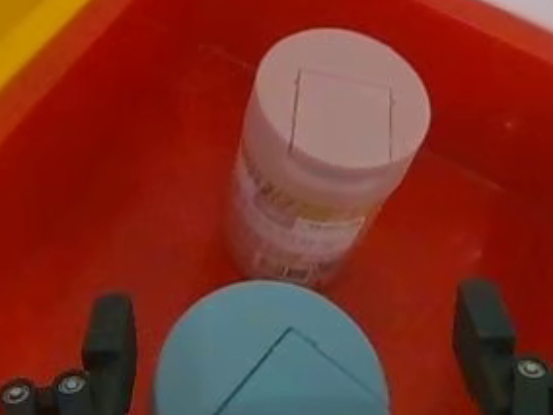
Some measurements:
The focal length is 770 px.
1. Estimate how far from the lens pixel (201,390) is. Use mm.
158 mm
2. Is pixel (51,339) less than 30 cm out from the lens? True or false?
true
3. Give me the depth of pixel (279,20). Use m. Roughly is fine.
0.29 m
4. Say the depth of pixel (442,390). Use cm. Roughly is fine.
26 cm
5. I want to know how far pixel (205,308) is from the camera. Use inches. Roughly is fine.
7 in
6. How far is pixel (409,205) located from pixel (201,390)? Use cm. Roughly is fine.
15 cm
